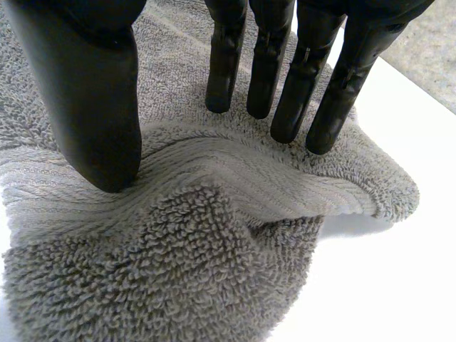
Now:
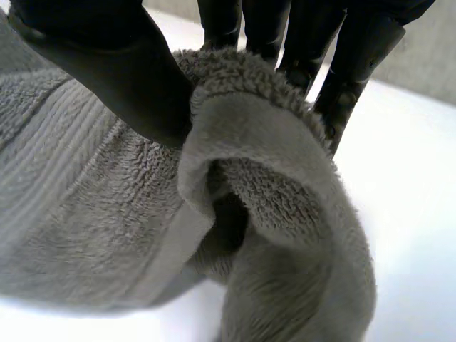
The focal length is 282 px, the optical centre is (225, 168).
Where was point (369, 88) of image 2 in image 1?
[416, 92]
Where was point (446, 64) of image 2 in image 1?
out of view
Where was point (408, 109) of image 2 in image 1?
[447, 122]
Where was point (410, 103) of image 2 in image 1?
[447, 118]
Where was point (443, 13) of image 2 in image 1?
out of view
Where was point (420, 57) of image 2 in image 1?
out of view
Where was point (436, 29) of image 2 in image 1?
out of view
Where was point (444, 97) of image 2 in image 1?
out of view
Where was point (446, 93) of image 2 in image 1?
out of view
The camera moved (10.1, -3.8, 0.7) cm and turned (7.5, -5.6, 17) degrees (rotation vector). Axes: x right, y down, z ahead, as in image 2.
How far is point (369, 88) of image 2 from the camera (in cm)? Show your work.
Match in image 1: (416, 92)
Lens distortion: small
Without the rotation = (416, 92) rotated by (-7.5, 5.6, -17) degrees = (423, 69)
Disparity in x = 423 - 369 = 54 px
Pixels from centre = 423 - 225 = 198 px
Depth = (focal length × move right - pixels from centre × move ahead) / disparity = (282 × 10.1 - 198 × 0.7) / 54 = (2848.2 - 138.6) / 54 = 2709.6 / 54 = 50.2 cm
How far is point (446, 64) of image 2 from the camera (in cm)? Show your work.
Match in image 1: out of view, so can't triangulate
Depth ≈ 47.0 cm
